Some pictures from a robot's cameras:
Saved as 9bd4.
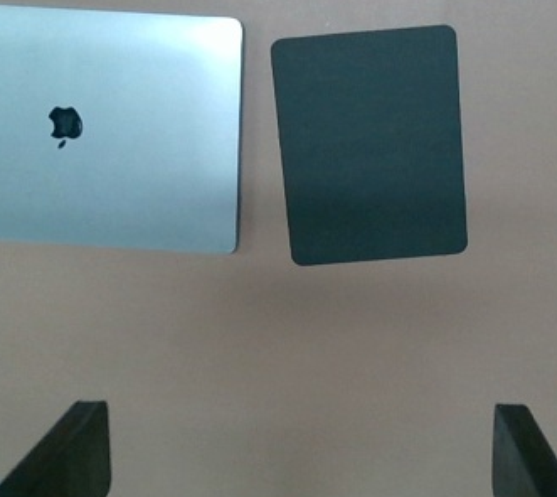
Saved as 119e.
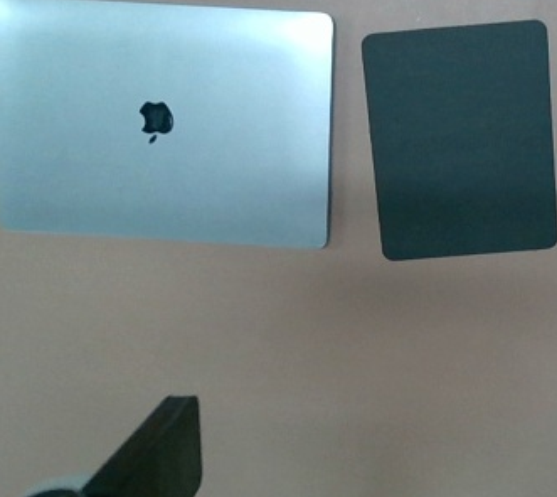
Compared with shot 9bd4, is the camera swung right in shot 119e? No.
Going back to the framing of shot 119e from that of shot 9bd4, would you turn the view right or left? Left.
